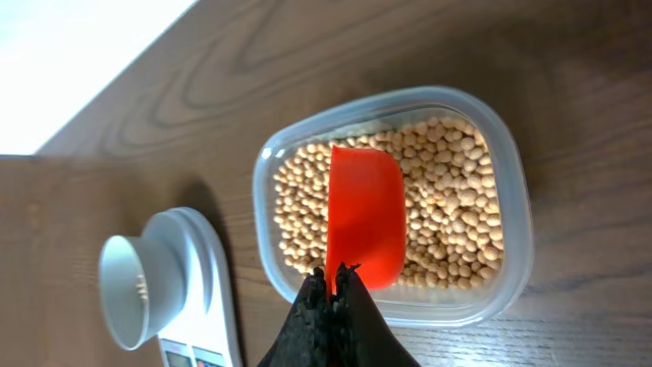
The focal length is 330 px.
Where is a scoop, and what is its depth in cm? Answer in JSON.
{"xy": [365, 189], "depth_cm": 13.1}
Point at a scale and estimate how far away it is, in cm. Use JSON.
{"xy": [198, 332], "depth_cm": 37.5}
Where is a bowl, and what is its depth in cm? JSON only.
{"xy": [415, 307], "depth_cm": 17.4}
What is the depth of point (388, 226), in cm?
12.7
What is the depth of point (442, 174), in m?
0.180
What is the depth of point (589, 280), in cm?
17.6
